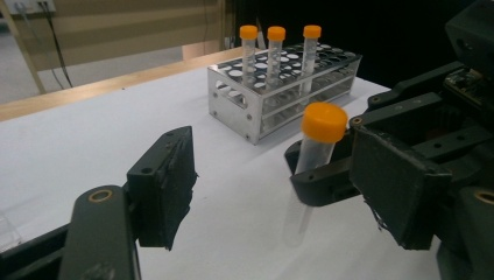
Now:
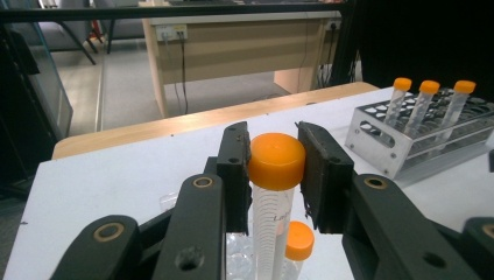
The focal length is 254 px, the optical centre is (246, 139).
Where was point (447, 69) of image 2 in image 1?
[333, 31]
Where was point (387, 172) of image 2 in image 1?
[248, 137]
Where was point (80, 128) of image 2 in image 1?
out of view
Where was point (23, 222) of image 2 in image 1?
out of view
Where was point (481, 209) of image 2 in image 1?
hidden
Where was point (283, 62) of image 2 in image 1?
[184, 36]
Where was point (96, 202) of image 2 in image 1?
out of view
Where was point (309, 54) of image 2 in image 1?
[211, 26]
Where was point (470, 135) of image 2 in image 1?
[331, 86]
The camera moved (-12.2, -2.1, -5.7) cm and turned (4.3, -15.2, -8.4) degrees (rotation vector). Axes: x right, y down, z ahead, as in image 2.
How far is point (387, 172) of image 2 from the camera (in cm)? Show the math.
In image 1: (248, 137)
Lens distortion: small
With the camera's turn undone = (248, 137) rotated by (-4.3, 15.2, 8.4) degrees = (316, 162)
Parallax in x = 316 - 387 = -71 px
Pixels from centre = 316 - 246 = 70 px
Depth = (focal length · move right - pixels from centre · move ahead) / parallax = (254 · (-12.2) - 70 · (-5.7)) / (-71) = (-3098.8 - (-399)) / (-71) = -2699.8 / (-71) = 38.0 cm
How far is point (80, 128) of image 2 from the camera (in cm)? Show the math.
In image 1: out of view, so can't triangulate
Depth by eye ≈ 175.2 cm
